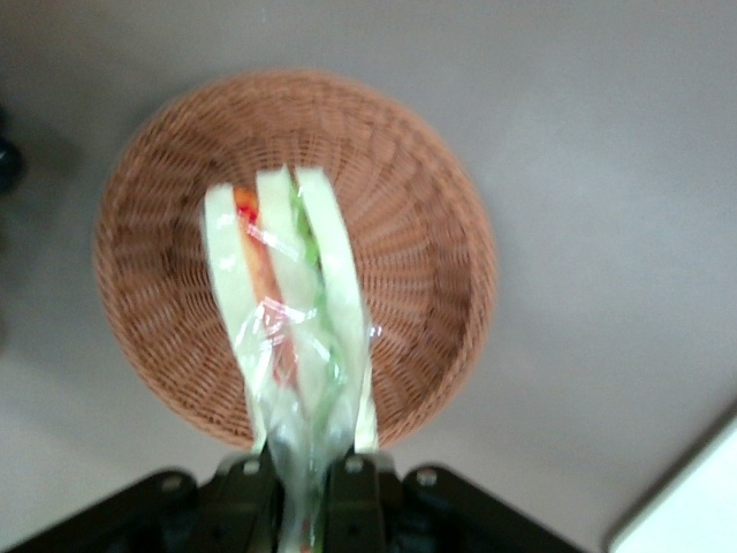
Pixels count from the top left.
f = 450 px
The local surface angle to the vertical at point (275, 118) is 29°.
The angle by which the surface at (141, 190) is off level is 56°.
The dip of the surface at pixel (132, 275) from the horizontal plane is 59°.
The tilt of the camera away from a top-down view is 17°.
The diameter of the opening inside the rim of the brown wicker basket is 0.27 m.
